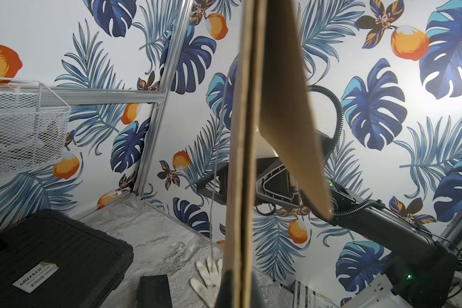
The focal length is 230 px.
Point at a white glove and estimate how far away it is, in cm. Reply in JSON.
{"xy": [211, 274], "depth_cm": 73.7}
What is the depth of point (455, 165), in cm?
63.1
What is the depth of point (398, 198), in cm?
69.0
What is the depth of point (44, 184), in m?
0.602
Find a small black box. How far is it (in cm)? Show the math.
Position in the image: (154, 298)
Endpoints: (137, 303), (171, 300)
Apparent span = sqrt((171 - 137)**2 + (303 - 300)**2) = 34 px
Real span ~ 7.8 cm
Distance = focal length * real span / apparent span = 230 * 7.8 / 34 = 52.8 cm
